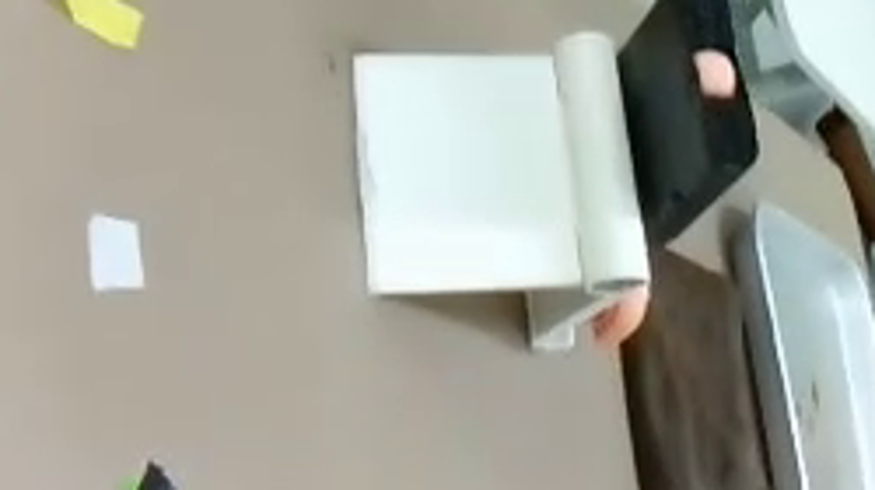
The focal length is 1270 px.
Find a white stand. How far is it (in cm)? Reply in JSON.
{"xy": [495, 159], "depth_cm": 51.5}
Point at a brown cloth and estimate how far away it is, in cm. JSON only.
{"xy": [691, 397], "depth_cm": 69.9}
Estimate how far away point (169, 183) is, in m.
0.409
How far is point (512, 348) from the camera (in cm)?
57.0
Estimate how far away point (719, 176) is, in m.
0.472
